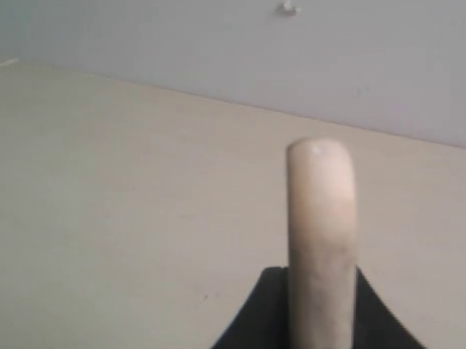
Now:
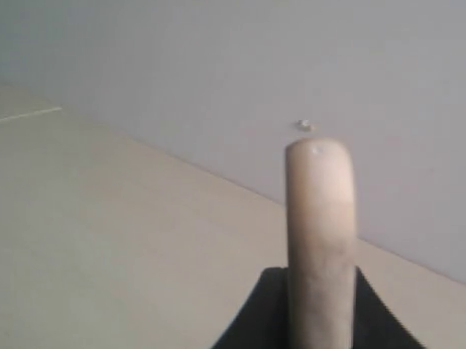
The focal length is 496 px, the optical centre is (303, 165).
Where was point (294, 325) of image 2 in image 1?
on the gripper
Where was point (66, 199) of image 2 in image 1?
[29, 147]
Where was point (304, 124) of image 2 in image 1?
[286, 6]
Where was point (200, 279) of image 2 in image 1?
[196, 206]
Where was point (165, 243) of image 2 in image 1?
[151, 174]
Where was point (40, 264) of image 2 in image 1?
[5, 222]
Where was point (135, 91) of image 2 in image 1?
[87, 14]
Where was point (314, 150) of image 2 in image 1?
moved
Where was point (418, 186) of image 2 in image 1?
[437, 49]
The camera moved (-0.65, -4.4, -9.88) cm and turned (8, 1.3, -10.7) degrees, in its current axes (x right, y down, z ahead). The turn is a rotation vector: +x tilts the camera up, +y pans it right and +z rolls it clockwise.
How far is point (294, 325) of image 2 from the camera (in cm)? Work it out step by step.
Match in image 1: it moves with the camera, so can't triangulate
Depth ≈ 8.6 cm
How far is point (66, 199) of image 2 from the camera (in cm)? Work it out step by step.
Match in image 1: (29, 147)
Lens distortion: small
With the camera's turn undone = (29, 147) rotated by (-8, -1.3, 10.7) degrees = (17, 164)
Parallax in x = 17 − 66 = -49 px
Pixels from centre = 17 − 303 = -286 px
Depth = (focal length × move right − pixels from centre × move ahead) ÷ parallax = (496 × (-0.65) − (-286) × (-9.88)) ÷ (-49) = (-322.4 − 2825.68) ÷ (-49) = -3148.08 ÷ (-49) = 64.2 cm
